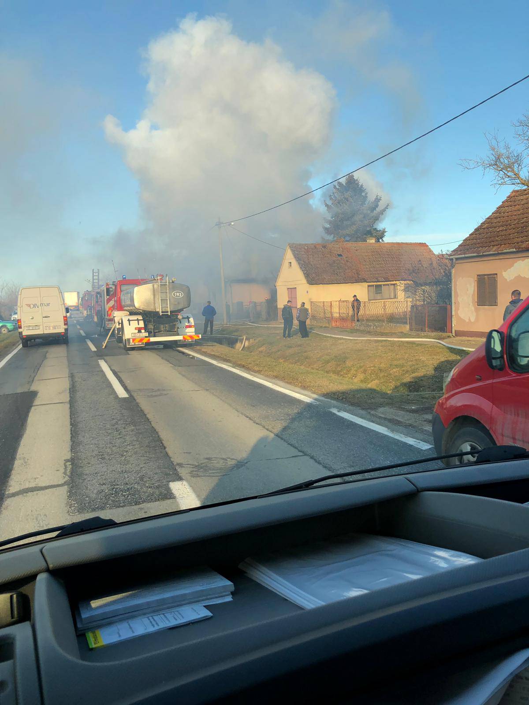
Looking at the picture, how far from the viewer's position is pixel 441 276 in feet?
129

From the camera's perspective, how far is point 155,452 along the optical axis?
6.86m

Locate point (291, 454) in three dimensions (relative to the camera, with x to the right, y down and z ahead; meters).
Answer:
(0.31, 1.16, 6.48)

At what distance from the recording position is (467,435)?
187 inches

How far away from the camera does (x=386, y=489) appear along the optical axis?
2121mm

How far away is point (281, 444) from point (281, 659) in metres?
5.93

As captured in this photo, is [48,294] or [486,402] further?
[48,294]

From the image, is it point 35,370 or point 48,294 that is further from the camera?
point 48,294

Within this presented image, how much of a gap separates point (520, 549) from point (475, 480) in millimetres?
652

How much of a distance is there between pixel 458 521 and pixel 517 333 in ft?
8.78

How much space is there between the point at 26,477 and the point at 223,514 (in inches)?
190

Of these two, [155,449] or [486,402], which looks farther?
[155,449]

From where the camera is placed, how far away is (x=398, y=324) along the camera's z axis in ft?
89.0

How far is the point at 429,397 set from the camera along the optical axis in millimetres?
9977

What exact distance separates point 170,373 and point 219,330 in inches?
719

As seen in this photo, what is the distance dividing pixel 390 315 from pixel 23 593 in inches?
1122

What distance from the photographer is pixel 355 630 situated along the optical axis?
118cm

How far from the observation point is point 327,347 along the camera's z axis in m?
18.2

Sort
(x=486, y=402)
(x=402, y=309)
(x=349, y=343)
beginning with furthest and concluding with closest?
(x=402, y=309)
(x=349, y=343)
(x=486, y=402)

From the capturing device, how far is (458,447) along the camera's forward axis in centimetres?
485

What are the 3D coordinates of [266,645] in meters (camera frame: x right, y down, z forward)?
(0.00, 0.59, 1.15)

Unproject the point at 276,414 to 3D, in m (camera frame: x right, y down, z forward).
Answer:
(0.18, 0.96, 8.89)

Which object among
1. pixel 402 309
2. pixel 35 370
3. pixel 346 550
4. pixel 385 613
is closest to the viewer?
pixel 385 613
